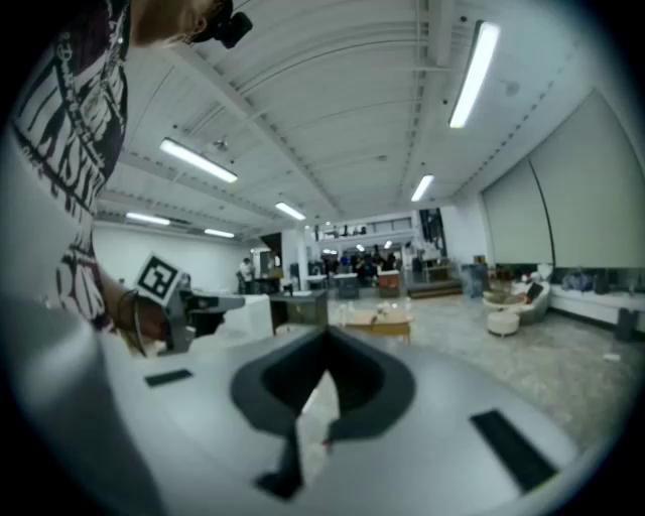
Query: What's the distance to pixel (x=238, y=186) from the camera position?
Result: approx. 2.7 m
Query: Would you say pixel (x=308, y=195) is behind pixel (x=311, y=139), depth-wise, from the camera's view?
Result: yep
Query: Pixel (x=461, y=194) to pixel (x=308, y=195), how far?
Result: approx. 4.3 m
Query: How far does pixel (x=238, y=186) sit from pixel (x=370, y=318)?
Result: approx. 3.4 m
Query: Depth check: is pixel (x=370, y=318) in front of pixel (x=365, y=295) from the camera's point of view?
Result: yep
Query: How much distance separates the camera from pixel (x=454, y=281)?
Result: approx. 3.6 m
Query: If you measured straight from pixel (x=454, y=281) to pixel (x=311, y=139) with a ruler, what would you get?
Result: approx. 5.0 m
